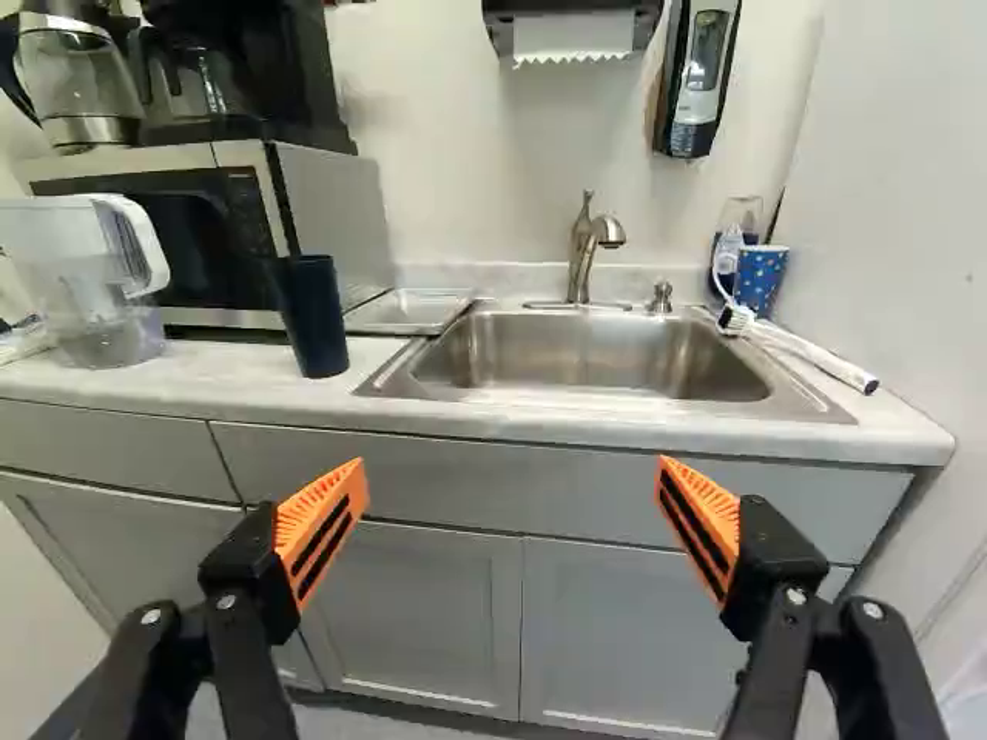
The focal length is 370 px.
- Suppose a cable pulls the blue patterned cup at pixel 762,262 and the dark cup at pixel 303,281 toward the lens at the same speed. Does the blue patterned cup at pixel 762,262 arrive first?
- No.
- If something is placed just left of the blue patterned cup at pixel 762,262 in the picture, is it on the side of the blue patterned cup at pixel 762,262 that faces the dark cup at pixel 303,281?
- Yes.
